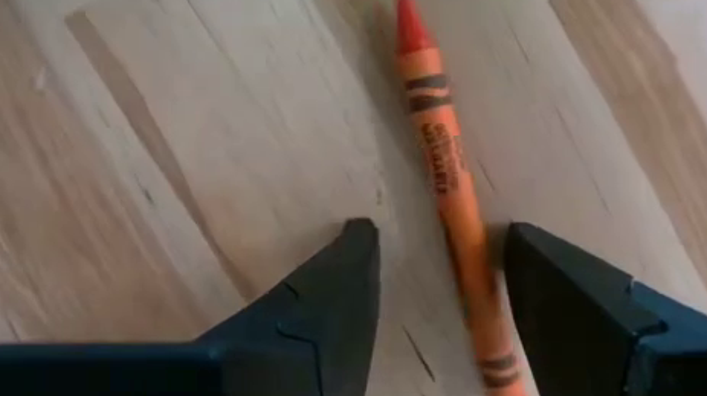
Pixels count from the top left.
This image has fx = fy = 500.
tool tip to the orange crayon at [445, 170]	26 millimetres.
